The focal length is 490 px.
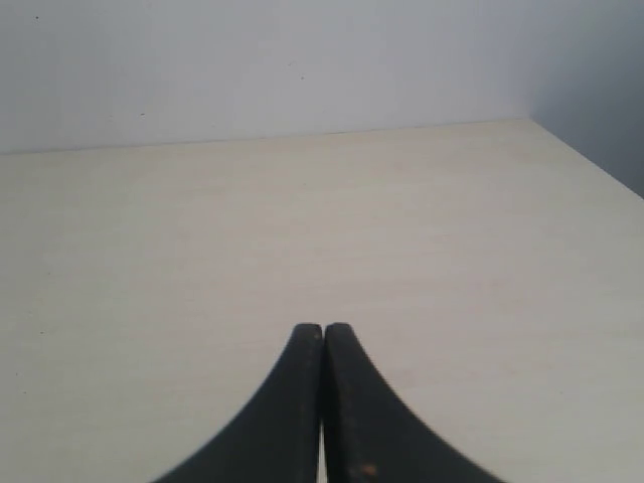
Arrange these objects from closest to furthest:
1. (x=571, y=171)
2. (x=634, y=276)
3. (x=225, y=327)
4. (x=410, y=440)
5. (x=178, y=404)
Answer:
(x=410, y=440)
(x=178, y=404)
(x=225, y=327)
(x=634, y=276)
(x=571, y=171)

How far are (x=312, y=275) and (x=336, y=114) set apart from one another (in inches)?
12.58

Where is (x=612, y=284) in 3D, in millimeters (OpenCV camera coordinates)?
(244, 52, 420)

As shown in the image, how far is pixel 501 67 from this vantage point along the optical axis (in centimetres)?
67.1

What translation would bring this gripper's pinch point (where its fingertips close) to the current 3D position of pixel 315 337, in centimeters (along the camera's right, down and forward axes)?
(-0.1, -0.7, -1.3)

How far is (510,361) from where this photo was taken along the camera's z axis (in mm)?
349

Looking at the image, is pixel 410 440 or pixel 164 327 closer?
pixel 410 440

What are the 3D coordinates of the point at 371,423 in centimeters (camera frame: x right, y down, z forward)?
(0.8, 3.1, 7.6)

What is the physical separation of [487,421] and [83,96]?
0.58 meters

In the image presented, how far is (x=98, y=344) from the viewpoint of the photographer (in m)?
0.36

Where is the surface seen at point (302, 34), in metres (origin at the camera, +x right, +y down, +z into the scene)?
(-0.022, -0.232, 0.615)

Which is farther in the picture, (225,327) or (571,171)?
(571,171)

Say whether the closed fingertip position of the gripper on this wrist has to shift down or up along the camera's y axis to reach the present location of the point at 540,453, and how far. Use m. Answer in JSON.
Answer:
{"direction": "down", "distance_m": 0.103}

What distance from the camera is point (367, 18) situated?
61.2cm

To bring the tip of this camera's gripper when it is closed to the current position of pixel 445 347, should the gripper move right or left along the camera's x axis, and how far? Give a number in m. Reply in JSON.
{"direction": "right", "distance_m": 0.090}

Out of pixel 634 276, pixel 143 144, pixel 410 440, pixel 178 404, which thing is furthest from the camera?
pixel 143 144

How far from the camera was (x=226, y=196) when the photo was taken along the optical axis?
1.791 feet

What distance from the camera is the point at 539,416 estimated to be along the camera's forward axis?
1.028 ft

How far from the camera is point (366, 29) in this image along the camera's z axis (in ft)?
2.04

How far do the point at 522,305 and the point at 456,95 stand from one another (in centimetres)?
37.8

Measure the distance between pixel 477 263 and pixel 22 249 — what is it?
411mm

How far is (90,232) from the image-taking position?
18.96 inches

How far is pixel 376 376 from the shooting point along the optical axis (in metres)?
0.09

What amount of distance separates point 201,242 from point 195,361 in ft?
0.48

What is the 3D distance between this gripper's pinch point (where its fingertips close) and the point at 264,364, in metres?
0.24

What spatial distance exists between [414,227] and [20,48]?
1.636 feet
